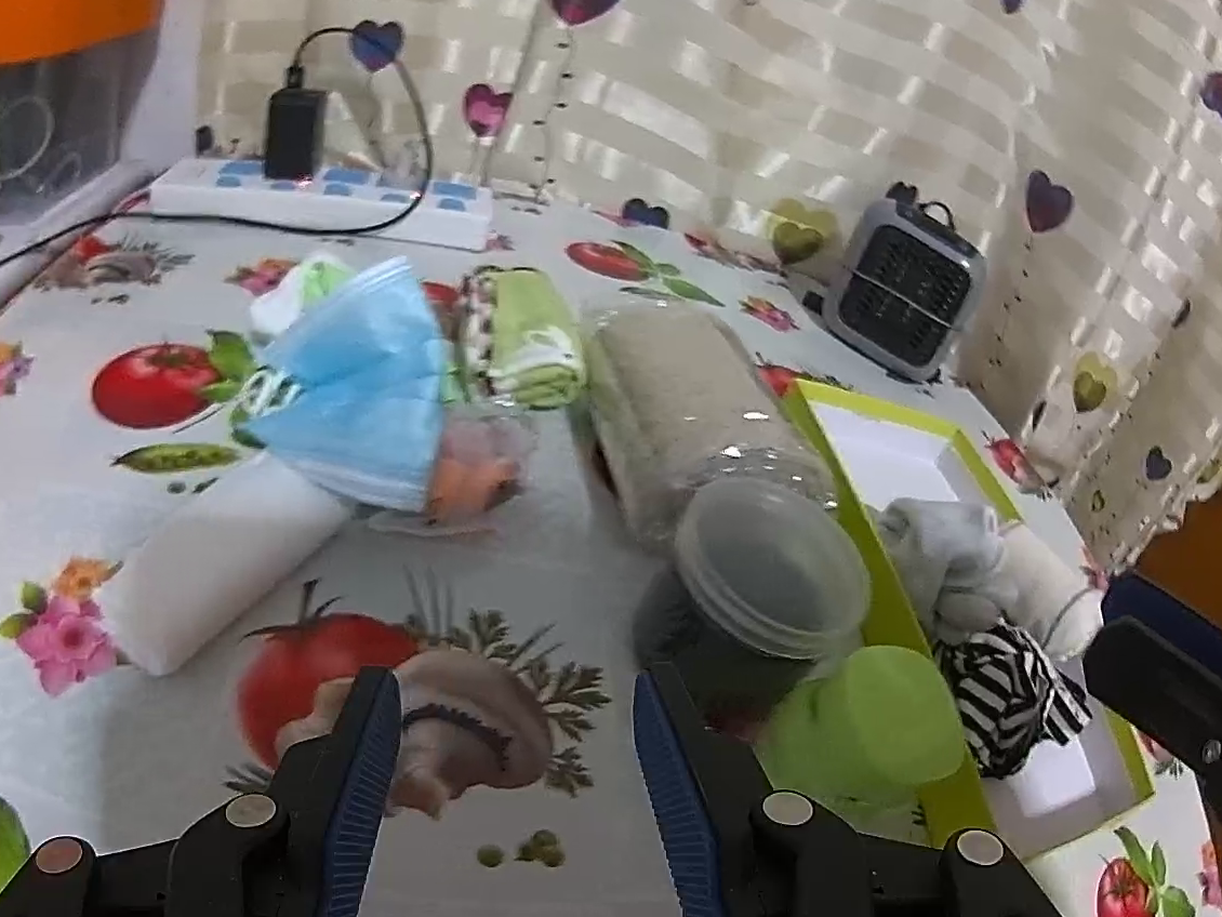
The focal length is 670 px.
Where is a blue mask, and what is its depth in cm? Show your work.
Location: (366, 358)
Opposite edges: (329, 489), (377, 265)
Apparent size = √((377 - 329)² + (489 - 265)²) = 229 px
Real size ≈ 7.0 cm
Distance from the camera = focal length × real size / apparent size = 670 × 7.0 / 229 = 20.5 cm
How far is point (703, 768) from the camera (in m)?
0.084
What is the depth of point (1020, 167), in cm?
42.6
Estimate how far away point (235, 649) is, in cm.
18.2
